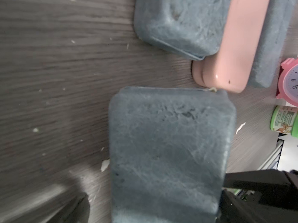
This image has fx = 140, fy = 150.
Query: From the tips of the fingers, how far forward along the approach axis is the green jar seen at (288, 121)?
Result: about 226mm
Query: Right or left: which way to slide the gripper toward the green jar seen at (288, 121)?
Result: right
